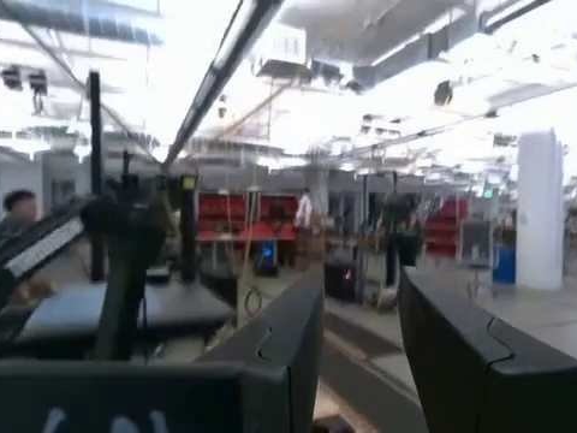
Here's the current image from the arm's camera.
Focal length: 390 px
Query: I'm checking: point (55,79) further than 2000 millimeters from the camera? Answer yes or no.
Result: yes
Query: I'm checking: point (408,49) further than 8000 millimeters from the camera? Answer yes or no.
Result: no
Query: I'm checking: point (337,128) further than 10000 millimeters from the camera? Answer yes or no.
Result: no
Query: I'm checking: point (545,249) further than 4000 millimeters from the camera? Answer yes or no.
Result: yes
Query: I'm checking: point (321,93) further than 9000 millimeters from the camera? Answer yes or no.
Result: no
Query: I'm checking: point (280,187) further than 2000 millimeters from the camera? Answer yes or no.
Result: yes
